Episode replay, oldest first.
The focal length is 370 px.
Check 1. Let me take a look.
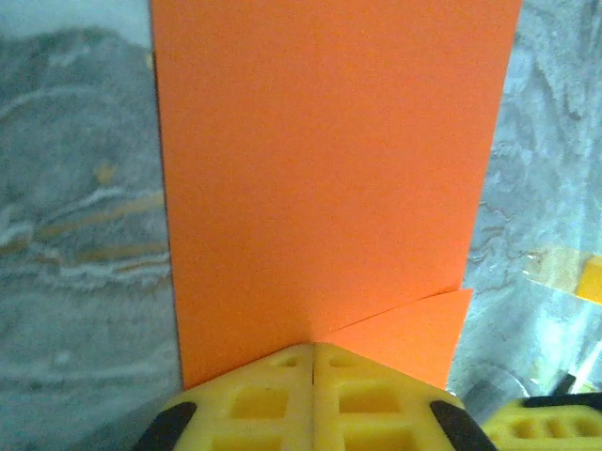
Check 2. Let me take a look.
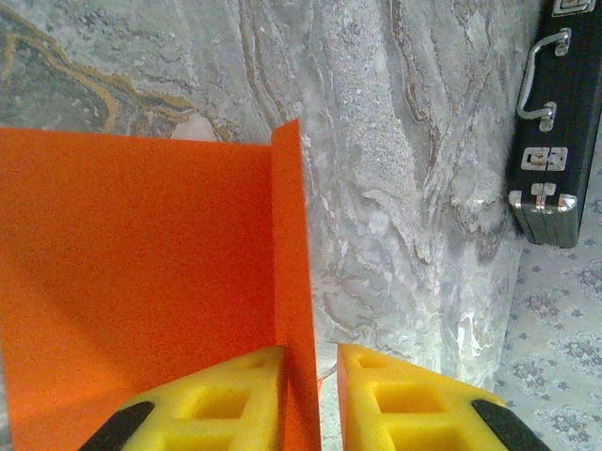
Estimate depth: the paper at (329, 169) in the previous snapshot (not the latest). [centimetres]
8.0
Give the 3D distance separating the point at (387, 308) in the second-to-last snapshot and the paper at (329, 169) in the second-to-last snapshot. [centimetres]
5.3
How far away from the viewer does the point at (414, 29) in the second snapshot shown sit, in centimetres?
22.8
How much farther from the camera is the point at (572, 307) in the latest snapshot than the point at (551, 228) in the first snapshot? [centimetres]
37.6
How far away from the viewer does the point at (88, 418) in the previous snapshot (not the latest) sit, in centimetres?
6.0
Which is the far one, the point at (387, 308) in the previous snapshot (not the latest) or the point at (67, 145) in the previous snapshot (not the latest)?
point at (387, 308) in the previous snapshot (not the latest)
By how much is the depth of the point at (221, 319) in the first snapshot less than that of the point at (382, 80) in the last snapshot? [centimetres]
13.7
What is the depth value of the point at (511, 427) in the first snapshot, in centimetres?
16.2
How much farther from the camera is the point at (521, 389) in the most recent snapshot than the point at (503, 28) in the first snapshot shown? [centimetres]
49.4
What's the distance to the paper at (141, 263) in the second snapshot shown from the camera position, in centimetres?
11.6
